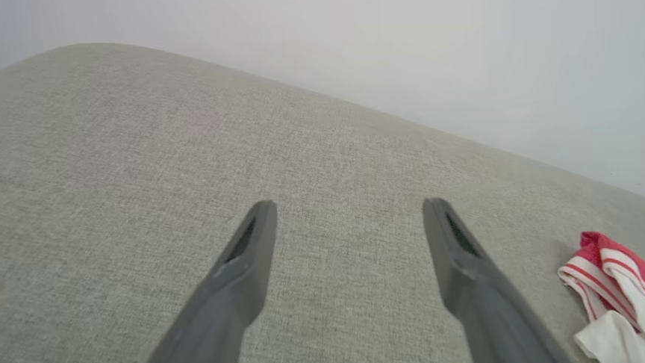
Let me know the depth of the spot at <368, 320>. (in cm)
The camera is 20.4 cm from the spot at <368, 320>.

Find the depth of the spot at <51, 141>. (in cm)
I'd say 26.6 cm.

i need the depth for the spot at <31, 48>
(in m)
Roughly 0.620 m from the viewpoint.

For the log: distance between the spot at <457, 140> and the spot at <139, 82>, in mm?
Close to 339 mm.

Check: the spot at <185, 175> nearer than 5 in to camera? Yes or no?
No.

